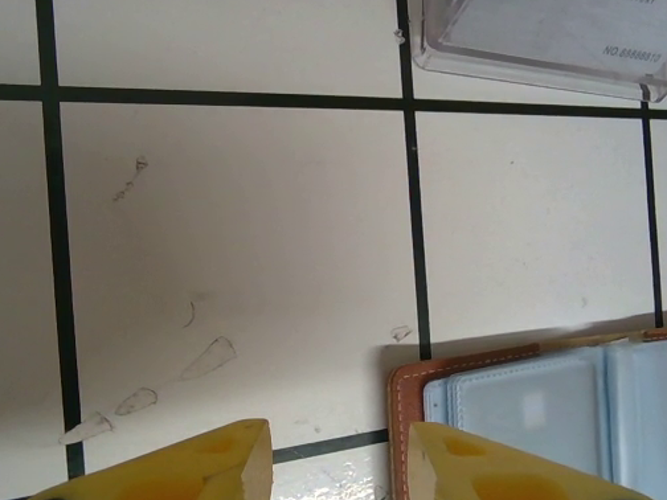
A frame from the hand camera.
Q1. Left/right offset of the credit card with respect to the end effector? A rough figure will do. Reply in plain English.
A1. The arm's lateral step to align the jaws with the credit card is 7 cm right.

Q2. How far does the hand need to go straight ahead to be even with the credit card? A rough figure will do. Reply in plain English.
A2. Ignoring sideways offset, the credit card is ahead of the fingertips along the approach axis by 11 cm.

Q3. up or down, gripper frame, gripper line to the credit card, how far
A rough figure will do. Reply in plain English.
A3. Viewed through the wrist-mounted camera, the credit card is displaced vertically from the gripper's boresight by 7 cm up.

